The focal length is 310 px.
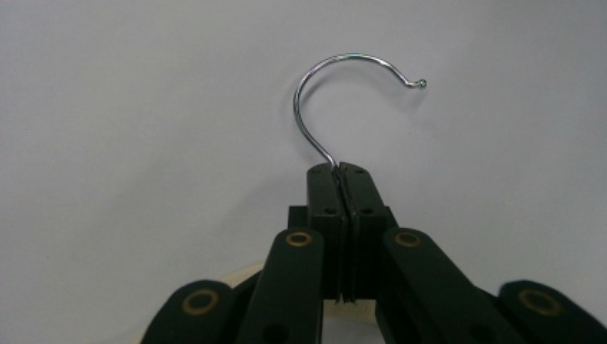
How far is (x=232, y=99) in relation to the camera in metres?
0.138

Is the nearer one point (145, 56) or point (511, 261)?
point (511, 261)

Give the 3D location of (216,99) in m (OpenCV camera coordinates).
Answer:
(-0.039, -0.032, 0.138)

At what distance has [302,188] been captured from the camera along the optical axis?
122 millimetres

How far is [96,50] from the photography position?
0.151m

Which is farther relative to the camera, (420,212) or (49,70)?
(49,70)

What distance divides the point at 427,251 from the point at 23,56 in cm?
19.8

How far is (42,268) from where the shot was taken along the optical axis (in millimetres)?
114

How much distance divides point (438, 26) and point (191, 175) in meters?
0.134

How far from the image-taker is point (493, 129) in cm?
12.8

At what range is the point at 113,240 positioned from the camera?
11.7cm

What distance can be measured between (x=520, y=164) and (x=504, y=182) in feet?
0.036

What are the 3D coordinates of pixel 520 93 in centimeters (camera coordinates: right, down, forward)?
(9.4, -3.4, 13.4)

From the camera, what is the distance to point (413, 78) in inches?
5.47

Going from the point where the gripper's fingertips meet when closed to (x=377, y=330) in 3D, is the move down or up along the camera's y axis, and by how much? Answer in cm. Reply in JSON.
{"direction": "down", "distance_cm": 4.2}

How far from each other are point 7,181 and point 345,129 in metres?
0.142

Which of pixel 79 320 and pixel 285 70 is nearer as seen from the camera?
pixel 79 320

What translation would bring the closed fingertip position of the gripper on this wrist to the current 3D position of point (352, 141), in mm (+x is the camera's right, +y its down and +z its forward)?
(11, -20, 15)

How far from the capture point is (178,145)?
0.131 metres

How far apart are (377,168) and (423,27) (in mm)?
78

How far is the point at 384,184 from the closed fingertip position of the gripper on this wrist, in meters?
0.023

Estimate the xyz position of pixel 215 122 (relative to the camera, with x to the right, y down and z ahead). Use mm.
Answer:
(-38, -21, 134)

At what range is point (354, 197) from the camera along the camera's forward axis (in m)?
0.078

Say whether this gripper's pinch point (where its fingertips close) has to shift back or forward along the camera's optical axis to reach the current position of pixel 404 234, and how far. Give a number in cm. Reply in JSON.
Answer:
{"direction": "back", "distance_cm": 4.6}

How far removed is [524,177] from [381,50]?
8.1 cm
